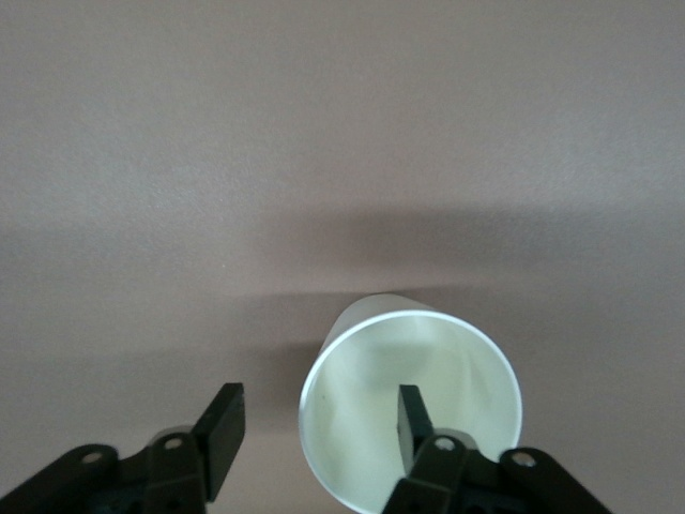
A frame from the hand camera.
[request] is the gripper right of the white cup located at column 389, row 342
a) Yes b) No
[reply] b) No
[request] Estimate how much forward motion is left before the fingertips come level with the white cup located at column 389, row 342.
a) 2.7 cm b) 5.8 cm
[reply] b) 5.8 cm
